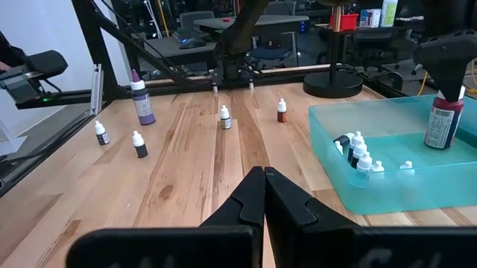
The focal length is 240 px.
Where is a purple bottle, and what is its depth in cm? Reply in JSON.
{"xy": [141, 100], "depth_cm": 52.4}
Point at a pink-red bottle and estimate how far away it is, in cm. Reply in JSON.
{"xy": [446, 112], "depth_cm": 35.0}
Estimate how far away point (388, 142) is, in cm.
40.6
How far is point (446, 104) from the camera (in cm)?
34.8
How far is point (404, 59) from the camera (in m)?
3.36
